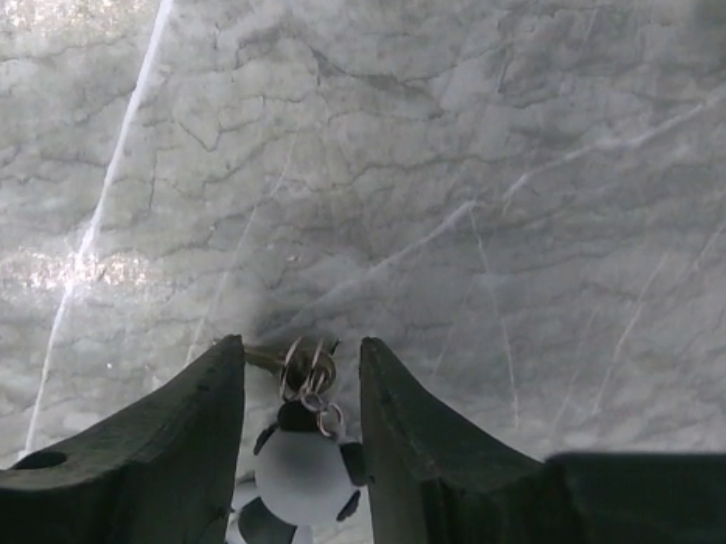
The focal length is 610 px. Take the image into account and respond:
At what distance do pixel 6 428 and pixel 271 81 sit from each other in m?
0.116

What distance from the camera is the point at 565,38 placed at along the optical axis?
0.476 feet

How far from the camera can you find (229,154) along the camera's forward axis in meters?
0.143

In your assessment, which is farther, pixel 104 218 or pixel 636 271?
pixel 636 271

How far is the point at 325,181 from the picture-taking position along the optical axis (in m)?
0.148

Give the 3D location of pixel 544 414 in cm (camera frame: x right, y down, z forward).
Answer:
(5.2, 4.1, 18.0)

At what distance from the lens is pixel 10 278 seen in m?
0.145

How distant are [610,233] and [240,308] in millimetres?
98

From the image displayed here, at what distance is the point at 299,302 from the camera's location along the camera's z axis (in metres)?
0.158

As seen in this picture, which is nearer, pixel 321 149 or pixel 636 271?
pixel 321 149

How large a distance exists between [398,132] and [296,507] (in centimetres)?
9.8

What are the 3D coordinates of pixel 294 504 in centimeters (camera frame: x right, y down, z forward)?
(-1.8, 6.0, 15.6)

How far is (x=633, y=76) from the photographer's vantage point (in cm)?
15.0

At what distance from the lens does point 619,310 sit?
0.562 ft

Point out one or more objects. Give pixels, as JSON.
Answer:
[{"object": "keyring", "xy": [288, 482]}]

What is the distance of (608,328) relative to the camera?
173 mm

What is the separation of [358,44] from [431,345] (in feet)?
0.261
